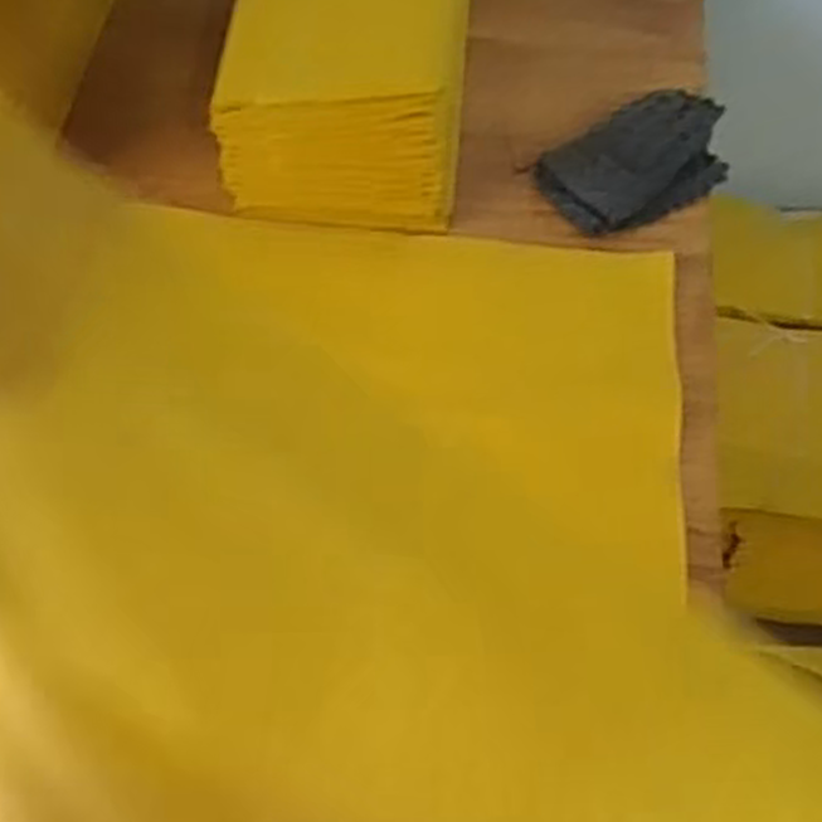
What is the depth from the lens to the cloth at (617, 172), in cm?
58.2
